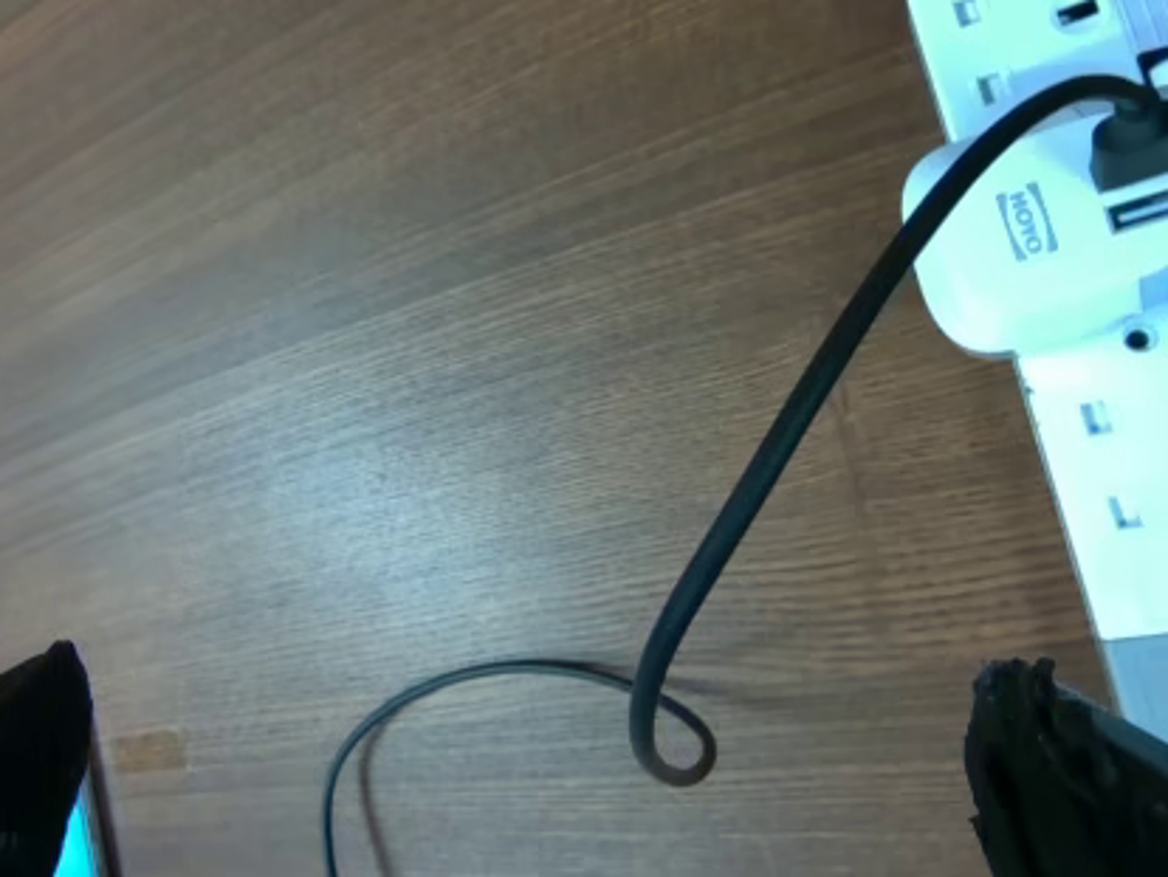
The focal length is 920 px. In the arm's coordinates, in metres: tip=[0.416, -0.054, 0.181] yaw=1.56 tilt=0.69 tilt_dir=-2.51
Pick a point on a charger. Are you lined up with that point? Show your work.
Charger: at (1118, 218)
Going straight down, the gripper lands at: (830, 548)
Gap right in the picture ≈ 0.070 m
Gap up in the picture ≈ 0.076 m
Picture right, in the arm's axes = (cos(yaw), sin(yaw)) = (cos(1.56), sin(1.56)) = (0.011, 1.000)
Picture up, in the arm's axes = (-sin(yaw), cos(yaw)) = (-1.000, 0.011)
Move = gap right · picture right + gap up · picture up = 0.070 · (0.011, 1.000) + 0.076 · (-1.000, 0.011) = (-0.075, 0.071) m
Target = tip + move = (0.416, -0.054) + (-0.075, 0.071) = (0.341, 0.017) m
Distance to move = √((-0.075)² + 0.071²) = 0.103 m
Lined up (within 0.02 m)? 0.103 ≥ 0.02, so no
